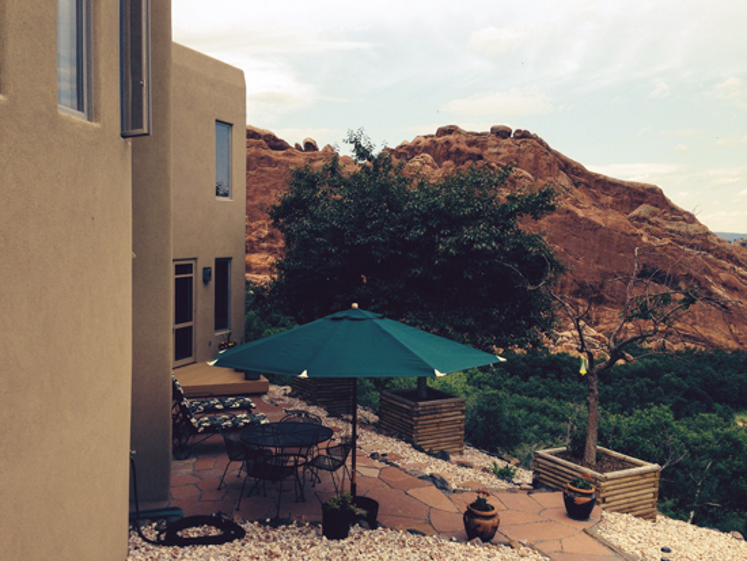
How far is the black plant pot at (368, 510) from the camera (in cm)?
587.9
